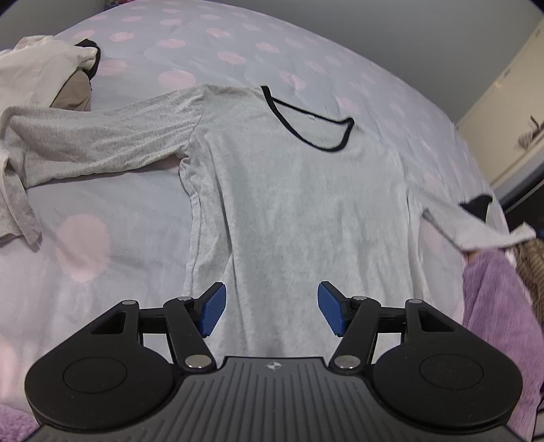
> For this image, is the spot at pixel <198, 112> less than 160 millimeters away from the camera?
no
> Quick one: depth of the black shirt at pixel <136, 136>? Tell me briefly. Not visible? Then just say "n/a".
n/a
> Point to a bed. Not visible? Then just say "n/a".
<112, 204>
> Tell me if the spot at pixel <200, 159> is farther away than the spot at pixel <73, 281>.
yes
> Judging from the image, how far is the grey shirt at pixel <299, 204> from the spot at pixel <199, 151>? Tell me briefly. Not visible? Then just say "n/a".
Approximately 135 millimeters.
